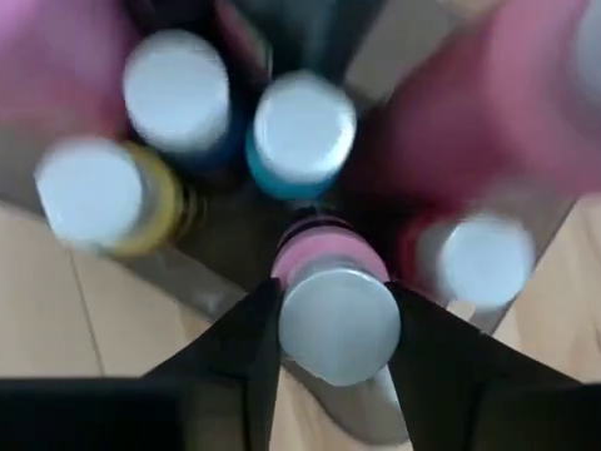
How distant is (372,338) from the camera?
0.288 feet

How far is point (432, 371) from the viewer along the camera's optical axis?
74 millimetres

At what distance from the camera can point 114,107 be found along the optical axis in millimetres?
115

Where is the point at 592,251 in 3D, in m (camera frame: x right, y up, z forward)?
(0.168, -0.015, 0.233)

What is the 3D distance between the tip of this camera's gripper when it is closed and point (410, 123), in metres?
0.052

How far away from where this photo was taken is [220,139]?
4.88 inches

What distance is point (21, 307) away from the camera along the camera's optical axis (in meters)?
0.202

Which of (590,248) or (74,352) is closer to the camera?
(74,352)

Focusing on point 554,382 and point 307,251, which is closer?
point 554,382

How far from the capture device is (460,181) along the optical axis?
10.5 cm

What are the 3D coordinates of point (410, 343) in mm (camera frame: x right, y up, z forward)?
(23, -24, 84)

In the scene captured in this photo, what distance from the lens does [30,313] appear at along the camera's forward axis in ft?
0.664

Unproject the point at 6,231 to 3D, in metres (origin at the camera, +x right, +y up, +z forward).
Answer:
(-0.148, -0.003, 0.201)

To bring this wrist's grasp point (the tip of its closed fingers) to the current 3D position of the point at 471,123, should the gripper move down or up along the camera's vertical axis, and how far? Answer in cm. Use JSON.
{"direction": "up", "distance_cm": 4.1}

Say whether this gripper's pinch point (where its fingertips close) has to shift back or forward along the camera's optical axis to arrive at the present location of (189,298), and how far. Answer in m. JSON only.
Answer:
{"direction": "forward", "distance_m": 0.101}

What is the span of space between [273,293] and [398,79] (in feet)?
0.552

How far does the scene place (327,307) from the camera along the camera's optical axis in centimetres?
8.7

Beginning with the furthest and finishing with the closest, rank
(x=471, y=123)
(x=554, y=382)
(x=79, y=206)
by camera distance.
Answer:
(x=79, y=206)
(x=471, y=123)
(x=554, y=382)

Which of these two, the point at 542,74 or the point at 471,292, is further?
the point at 471,292

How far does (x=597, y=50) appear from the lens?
0.064m

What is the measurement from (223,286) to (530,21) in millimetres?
174

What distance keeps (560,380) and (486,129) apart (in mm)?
48

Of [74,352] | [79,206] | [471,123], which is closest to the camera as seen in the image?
[471,123]

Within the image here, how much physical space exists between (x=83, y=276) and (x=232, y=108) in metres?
0.139

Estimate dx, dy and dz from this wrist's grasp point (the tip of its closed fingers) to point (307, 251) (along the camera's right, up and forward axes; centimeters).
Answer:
(-0.7, 1.2, 0.1)

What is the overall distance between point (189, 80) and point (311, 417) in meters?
0.182
